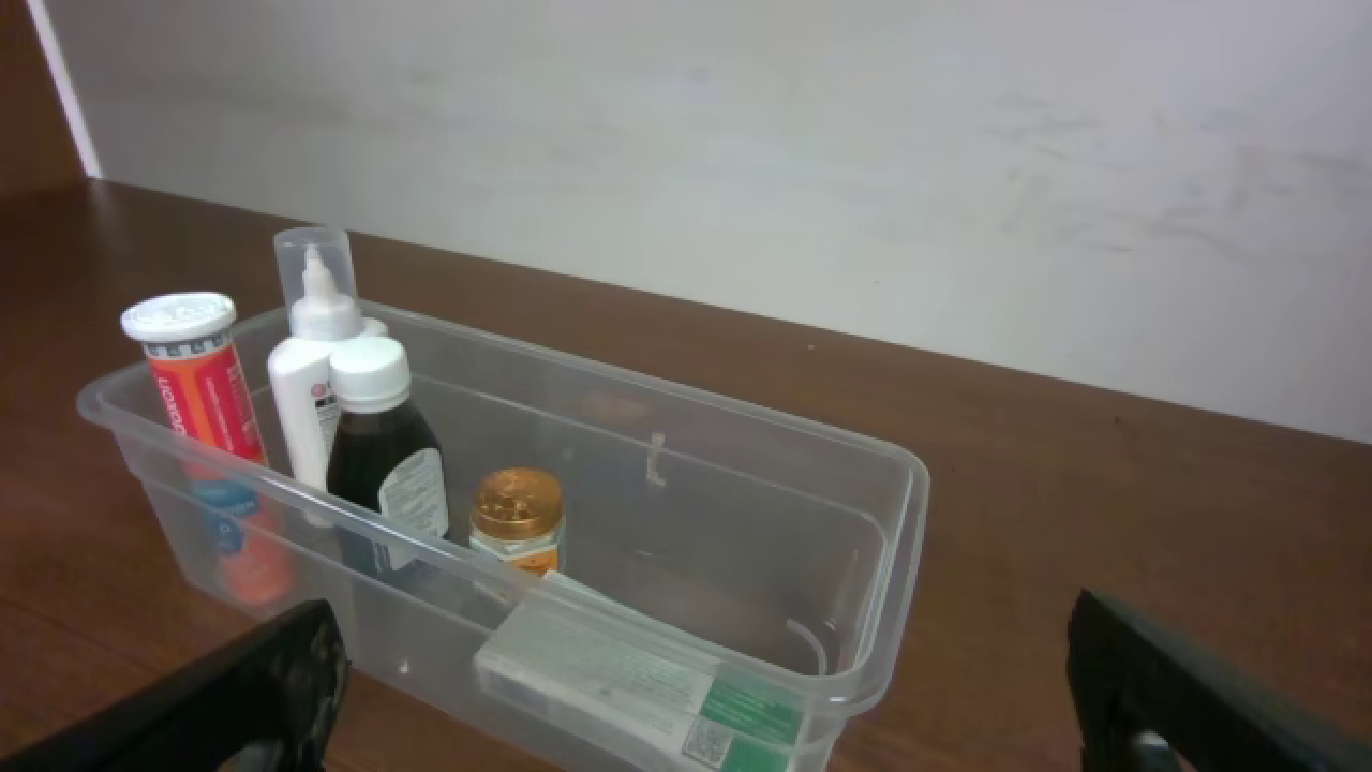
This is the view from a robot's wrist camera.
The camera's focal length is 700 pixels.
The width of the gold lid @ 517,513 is 37 mm.
